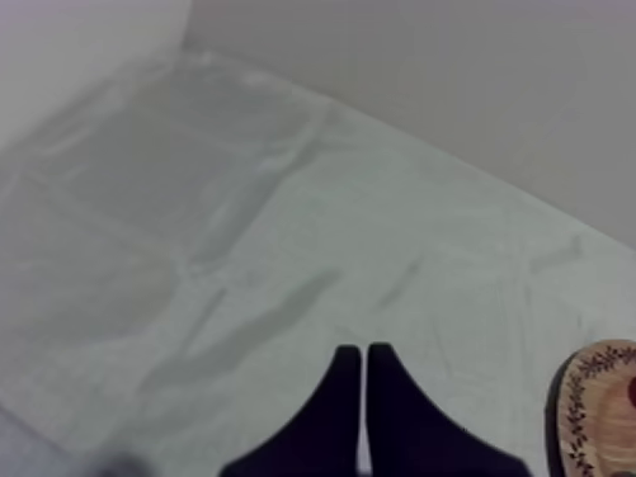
The spot at x=389, y=79 has a depth from the camera of 636 mm.
The z-distance from the camera to the spot at x=442, y=113 is 636 mm.
From the viewpoint of this photo, the spot at x=212, y=430 is 285 mm away.
The depth at the spot at x=185, y=170 is 483 mm.
